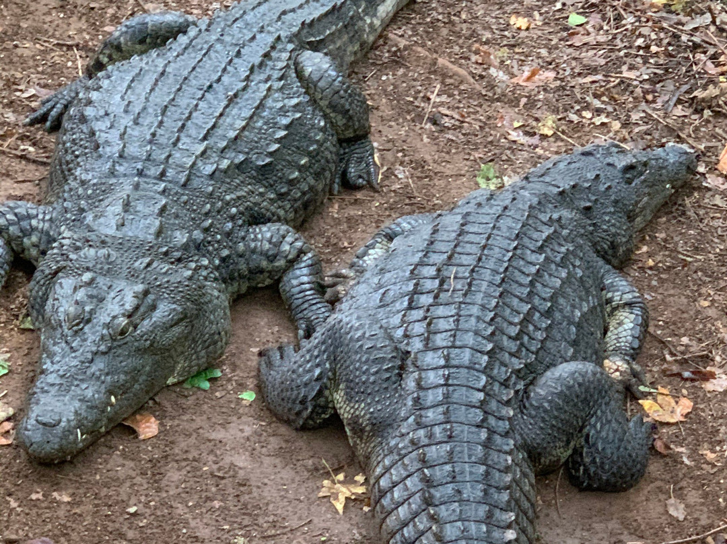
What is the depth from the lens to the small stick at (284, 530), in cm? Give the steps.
Edges: (261, 538), (311, 520)
True size across the line of sight: about 24.2 cm
Apparent size = sqrt((311 - 261)^2 + (538 - 520)^2) = 53 px
Focal length: about 850 px
Depth = focal length * true size / apparent size = 850 * 24.2 / 53 = 388.1 cm
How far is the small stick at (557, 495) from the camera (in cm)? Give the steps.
Edges: (561, 466), (558, 517)
True size across the line of sight: about 25.0 cm
Apparent size = sqrt((561 - 558)^2 + (517 - 466)^2) = 51 px
Depth = focal length * true size / apparent size = 850 * 25.0 / 51 = 416.7 cm
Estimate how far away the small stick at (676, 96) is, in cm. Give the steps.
Edges: (688, 83), (665, 112)
True size across the line of sight: about 28.8 cm
Apparent size = sqrt((688 - 665)^2 + (112 - 83)^2) = 37 px
Depth = focal length * true size / apparent size = 850 * 28.8 / 37 = 661.6 cm
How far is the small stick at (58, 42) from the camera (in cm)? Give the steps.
Edges: (35, 38), (79, 44)
True size across the line of sight: about 34.7 cm
Apparent size = sqrt((79 - 35)^2 + (44 - 38)^2) = 44 px
Depth = focal length * true size / apparent size = 850 * 34.7 / 44 = 670.3 cm
